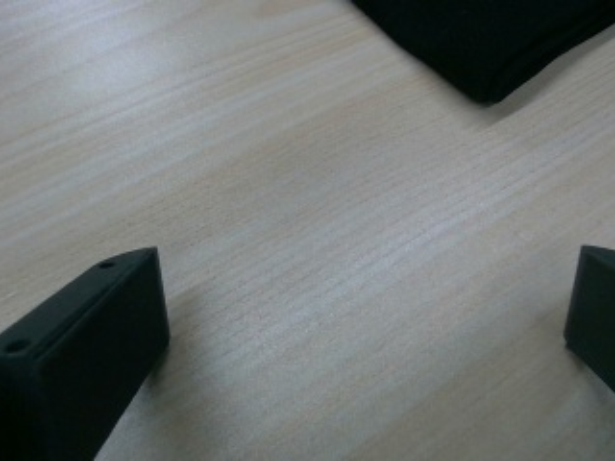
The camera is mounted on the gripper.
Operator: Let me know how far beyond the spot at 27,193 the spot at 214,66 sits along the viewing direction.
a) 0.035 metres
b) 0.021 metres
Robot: b
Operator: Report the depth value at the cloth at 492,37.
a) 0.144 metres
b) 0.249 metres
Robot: a
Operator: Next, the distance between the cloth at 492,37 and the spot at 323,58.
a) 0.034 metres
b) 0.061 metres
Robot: b
